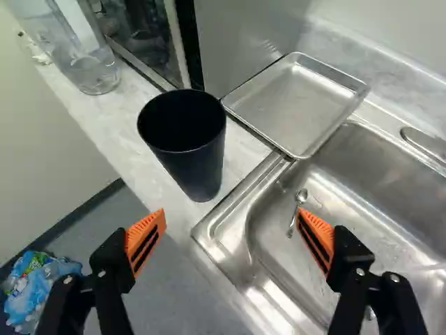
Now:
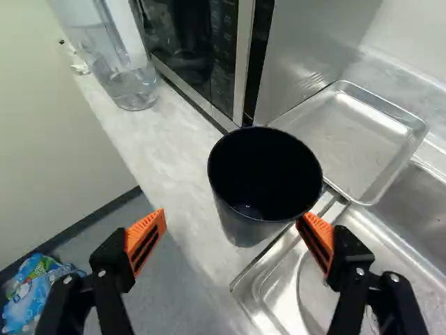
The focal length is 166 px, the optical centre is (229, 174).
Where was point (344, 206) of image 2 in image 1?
[289, 163]
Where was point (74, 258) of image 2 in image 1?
[68, 252]
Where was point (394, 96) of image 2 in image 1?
[342, 63]
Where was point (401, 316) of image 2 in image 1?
on the gripper
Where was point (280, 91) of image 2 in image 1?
[226, 64]
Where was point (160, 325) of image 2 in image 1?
[158, 299]
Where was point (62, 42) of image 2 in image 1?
[21, 34]
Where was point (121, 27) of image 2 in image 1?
[69, 14]
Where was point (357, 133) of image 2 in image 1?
[307, 100]
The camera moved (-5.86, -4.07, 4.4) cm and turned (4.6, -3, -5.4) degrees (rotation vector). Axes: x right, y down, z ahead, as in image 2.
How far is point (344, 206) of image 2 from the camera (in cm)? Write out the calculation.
Same point in image 1: (289, 163)
Lens distortion: small
With the camera's turn undone = (289, 163) rotated by (-4.6, 3, 5.4) degrees = (299, 182)
Shift in x = 299 − 344 = -45 px
Pixels from centre = 299 − 229 = 70 px
Depth = (focal length × move right − pixels from centre × move ahead) ÷ shift = (166 × (-5.86) − 70 × 4.4) ÷ (-45) = (-972.76 − 308) ÷ (-45) = -1280.76 ÷ (-45) = 28.5 cm
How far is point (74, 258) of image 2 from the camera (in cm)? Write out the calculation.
Same point in image 1: (68, 252)
Lens distortion: too large to triangulate
Depth ≈ 94.9 cm
